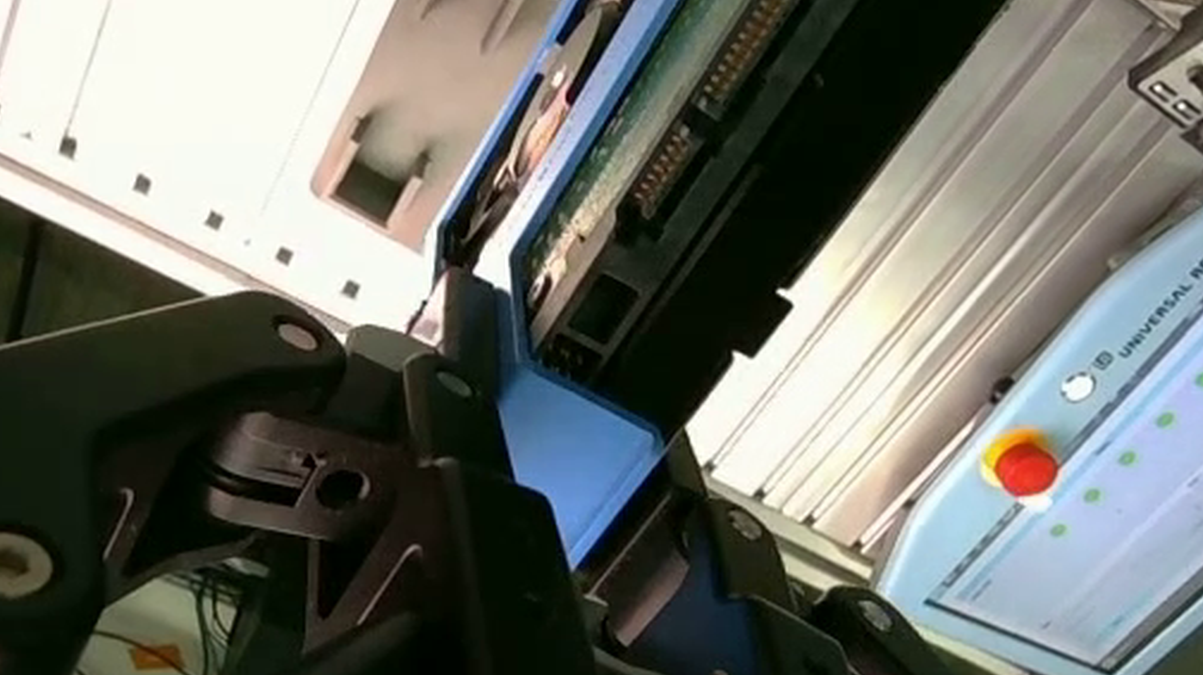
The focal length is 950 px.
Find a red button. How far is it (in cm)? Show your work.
Position in the image: (1029, 471)
Opposite edges: (1007, 450), (1047, 491)
Apparent span = √((1047 − 1007)² + (491 − 450)²) = 57 px
Actual span ≈ 3.1 cm
Depth = focal length × actual span ÷ apparent span = 950 × 3.1 ÷ 57 = 51.7 cm
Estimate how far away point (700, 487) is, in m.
0.135
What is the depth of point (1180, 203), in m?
0.485
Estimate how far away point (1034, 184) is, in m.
0.483
